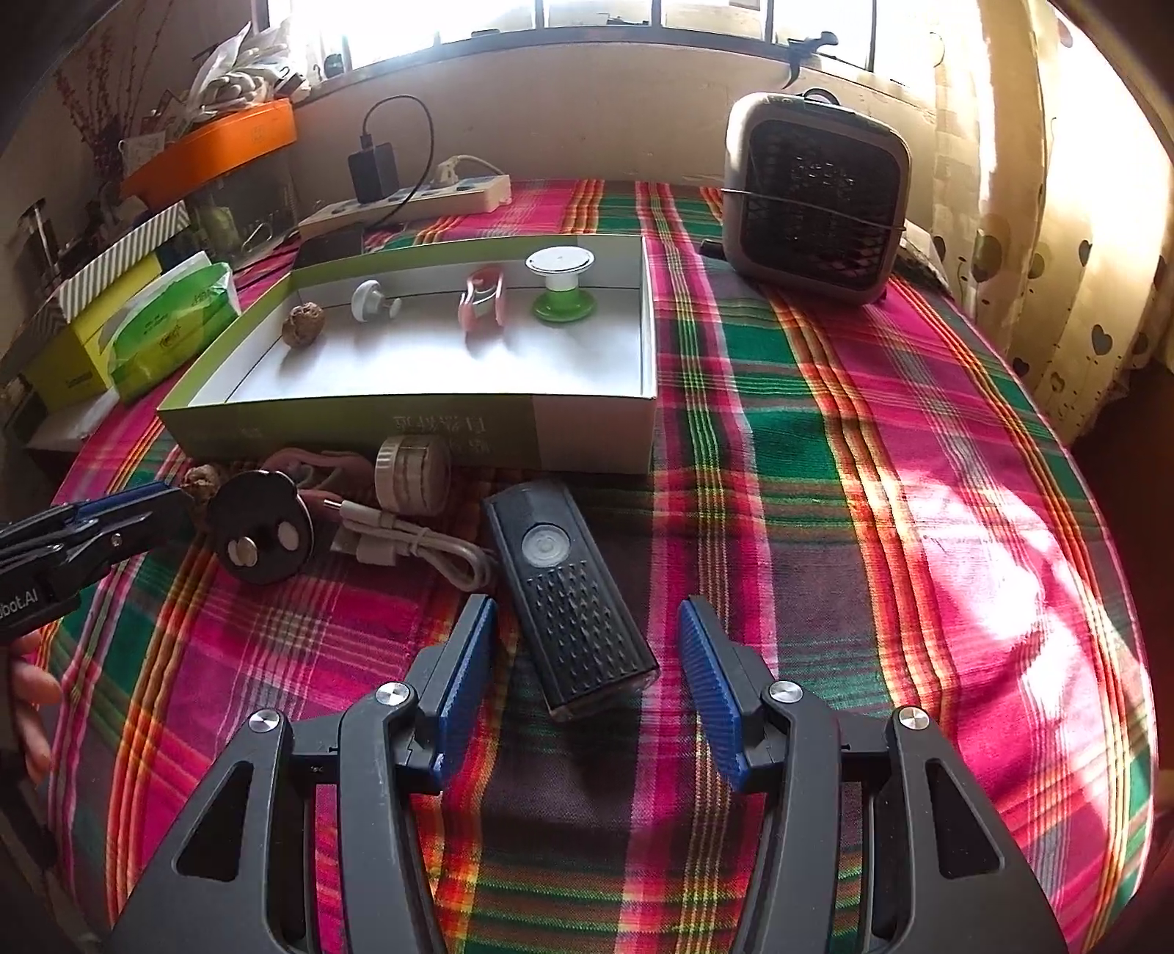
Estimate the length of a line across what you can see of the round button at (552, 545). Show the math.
Actual size ≈ 1.3 cm
Endpoints: (522, 545), (570, 545)
Size in pixels = 570 - 522 = 48 px
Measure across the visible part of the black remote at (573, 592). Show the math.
Actual size ≈ 2.5 cm
Endpoints: (517, 611), (613, 579)
Size in pixels = sqrt((613 - 517)^2 + (611 - 579)^2) = 101 px
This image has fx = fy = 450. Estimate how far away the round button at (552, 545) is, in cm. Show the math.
Distance = focal length * actual size / size in pixels = 450 * 1.3 / 48 = 12.2 cm
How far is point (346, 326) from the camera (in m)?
0.235
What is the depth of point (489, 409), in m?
0.136
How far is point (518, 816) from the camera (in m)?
0.090
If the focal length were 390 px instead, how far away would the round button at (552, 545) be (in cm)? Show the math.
Distance = focal length * actual size / size in pixels = 390 * 1.3 / 48 = 10.6 cm
